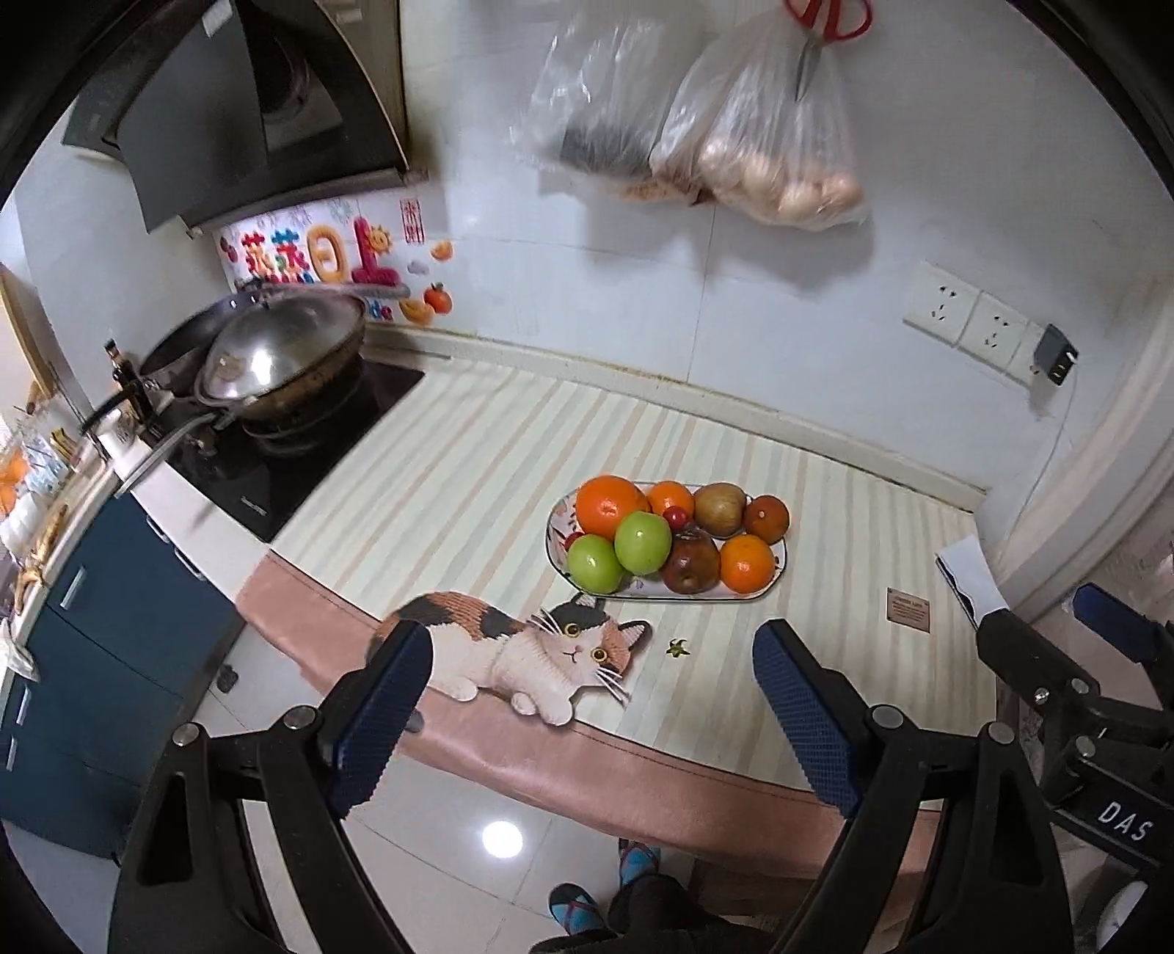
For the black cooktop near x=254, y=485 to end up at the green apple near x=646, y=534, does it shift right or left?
right
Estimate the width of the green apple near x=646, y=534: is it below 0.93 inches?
no
